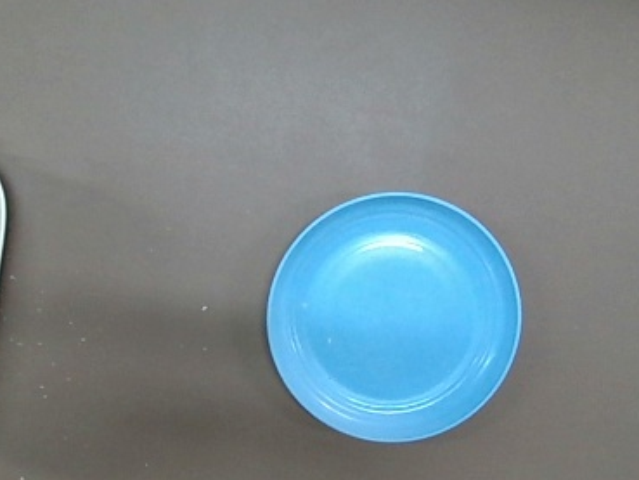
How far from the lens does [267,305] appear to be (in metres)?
0.523

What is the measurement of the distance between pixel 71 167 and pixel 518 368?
39.7 centimetres

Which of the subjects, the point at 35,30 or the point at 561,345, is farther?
the point at 561,345

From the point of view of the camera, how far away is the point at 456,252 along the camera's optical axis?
53.8cm

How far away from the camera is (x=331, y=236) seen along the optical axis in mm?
531

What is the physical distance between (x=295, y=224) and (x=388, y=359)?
13.3cm

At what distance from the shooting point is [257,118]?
0.533 metres

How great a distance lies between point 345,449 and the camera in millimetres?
551

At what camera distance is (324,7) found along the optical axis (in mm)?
532

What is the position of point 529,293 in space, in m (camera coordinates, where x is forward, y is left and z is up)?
(0.553, -0.170, -0.045)

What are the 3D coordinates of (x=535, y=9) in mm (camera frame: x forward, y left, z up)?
(541, -167, 177)

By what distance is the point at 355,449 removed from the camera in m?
0.552

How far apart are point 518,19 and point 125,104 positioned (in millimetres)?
313

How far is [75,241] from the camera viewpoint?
1.738 ft

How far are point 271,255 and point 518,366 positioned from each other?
0.224 meters

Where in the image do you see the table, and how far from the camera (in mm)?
(248, 11), 529 mm
